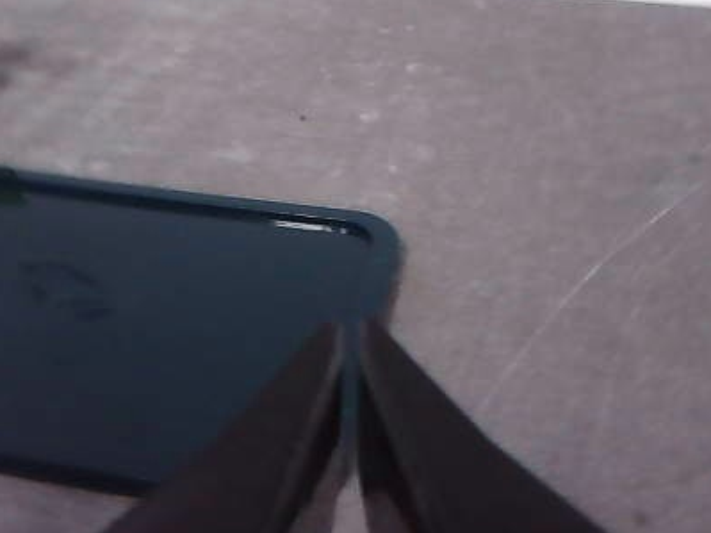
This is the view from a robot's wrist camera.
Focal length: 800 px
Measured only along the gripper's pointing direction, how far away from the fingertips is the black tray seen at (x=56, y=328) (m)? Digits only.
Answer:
0.166
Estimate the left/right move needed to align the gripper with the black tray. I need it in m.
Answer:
left: 0.114
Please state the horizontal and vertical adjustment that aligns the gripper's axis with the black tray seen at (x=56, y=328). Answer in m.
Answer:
left: 0.114, then down: 0.108
